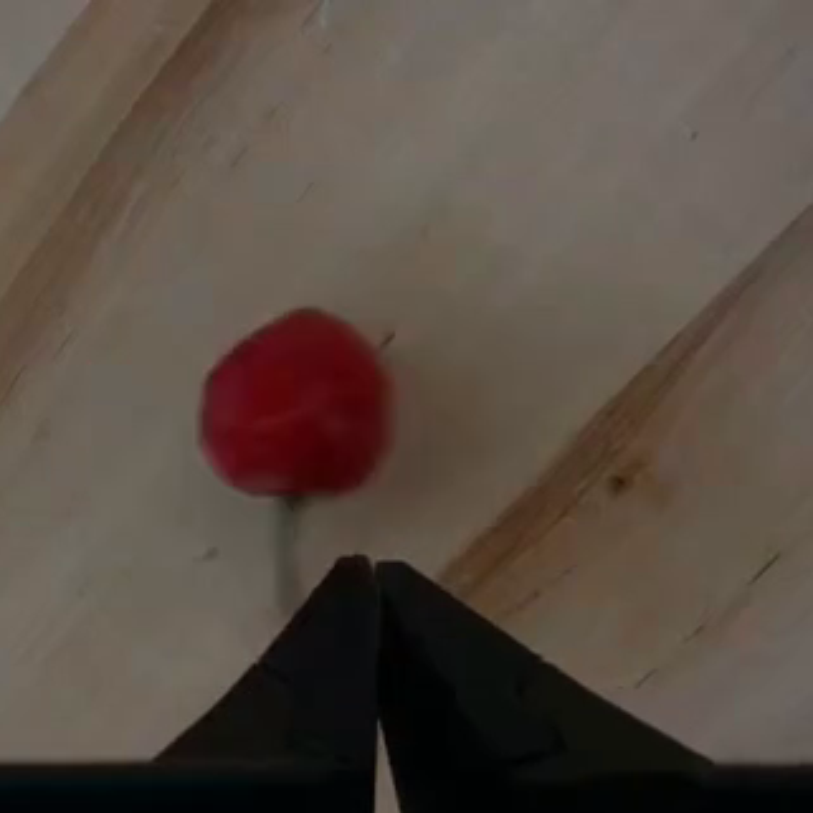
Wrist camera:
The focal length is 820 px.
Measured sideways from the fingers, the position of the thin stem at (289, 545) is 1.2 centimetres to the left.
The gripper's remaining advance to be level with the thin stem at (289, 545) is 1.7 centimetres.
